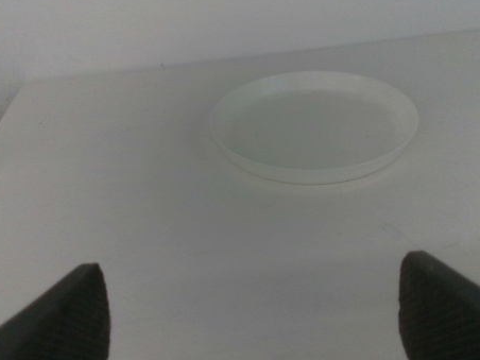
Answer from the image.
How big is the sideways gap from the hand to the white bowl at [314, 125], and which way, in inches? right by 2.6 in
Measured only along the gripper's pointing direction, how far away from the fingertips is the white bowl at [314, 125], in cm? around 33.6 cm
